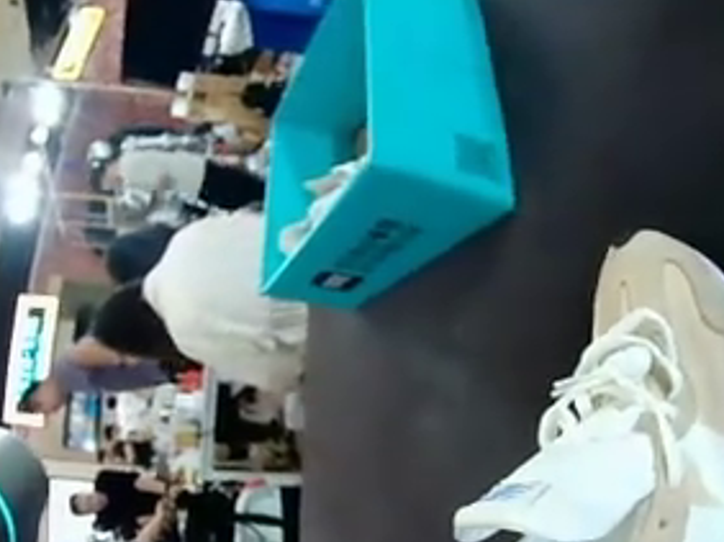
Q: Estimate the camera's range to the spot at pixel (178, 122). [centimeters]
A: 538.5
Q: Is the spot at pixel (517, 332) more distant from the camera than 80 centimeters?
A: no
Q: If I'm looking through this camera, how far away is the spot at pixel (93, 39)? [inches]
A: 212.4
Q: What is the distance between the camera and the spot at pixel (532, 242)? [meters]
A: 0.439
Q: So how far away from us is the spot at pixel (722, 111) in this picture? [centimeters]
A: 27.5
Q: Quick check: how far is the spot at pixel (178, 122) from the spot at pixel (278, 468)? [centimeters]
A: 404.7
